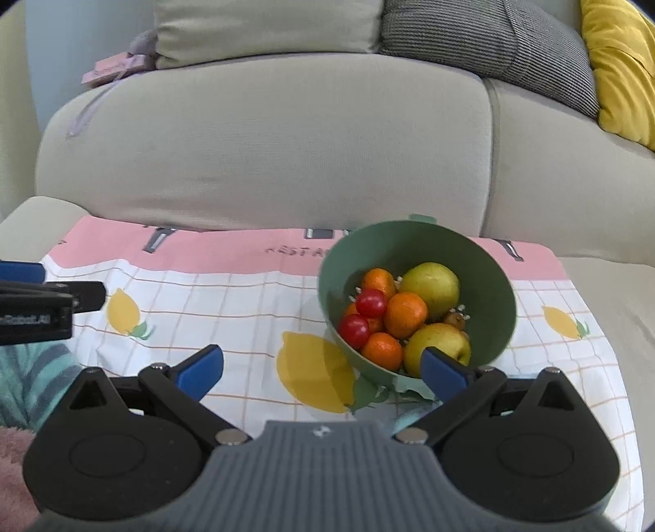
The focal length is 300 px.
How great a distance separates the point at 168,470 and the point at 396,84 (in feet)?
1.68

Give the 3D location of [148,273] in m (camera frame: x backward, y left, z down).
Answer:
(-0.382, 0.250, -0.008)

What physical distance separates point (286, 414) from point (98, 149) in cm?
56.9

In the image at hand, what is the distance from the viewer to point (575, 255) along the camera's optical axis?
489 mm

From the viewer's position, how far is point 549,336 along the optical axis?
30.9cm

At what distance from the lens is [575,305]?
34.4 cm

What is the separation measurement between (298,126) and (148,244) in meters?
0.29

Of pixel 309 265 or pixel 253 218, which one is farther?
pixel 253 218

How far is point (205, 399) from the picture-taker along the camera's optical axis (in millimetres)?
269

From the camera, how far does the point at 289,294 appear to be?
0.37 metres

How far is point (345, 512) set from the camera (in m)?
0.04

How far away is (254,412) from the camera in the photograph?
0.26m

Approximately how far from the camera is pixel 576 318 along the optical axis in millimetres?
325

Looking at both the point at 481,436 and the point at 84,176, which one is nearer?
the point at 481,436

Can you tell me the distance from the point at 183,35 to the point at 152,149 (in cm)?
22.1

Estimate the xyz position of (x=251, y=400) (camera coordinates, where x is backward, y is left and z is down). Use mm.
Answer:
(-272, 71, 115)

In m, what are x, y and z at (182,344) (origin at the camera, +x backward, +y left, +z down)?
(-0.311, 0.161, 0.072)

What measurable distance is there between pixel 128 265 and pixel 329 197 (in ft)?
1.05

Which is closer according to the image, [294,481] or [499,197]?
[294,481]

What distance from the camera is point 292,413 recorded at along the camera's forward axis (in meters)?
0.27

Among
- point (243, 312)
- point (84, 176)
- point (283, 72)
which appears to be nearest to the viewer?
point (243, 312)

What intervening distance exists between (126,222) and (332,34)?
490 millimetres

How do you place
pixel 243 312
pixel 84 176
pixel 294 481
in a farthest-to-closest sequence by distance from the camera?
pixel 84 176, pixel 243 312, pixel 294 481
